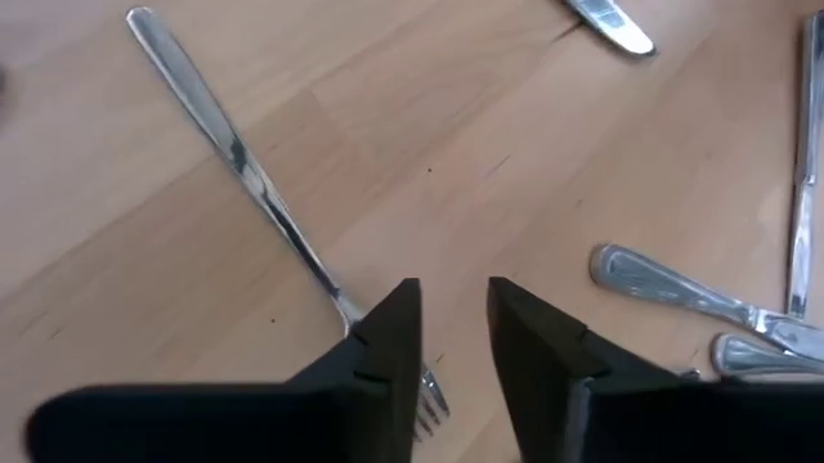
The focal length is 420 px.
How far must I push the gripper forward so the fingertips line up with the fork at (173, 63), in meters?
Answer: It's 0.045 m.
How far is the fork at (173, 63) displaced sideways from the gripper fingers, in meters?
Answer: It comes to 0.086 m to the left.
how far till the fingertips are even with the slim metal handle at (742, 359)
Use meters.
Answer: 0.086 m forward.
Left or right: where is the slim metal handle at (742, 359) relative to the jaws?
Answer: My answer: right.
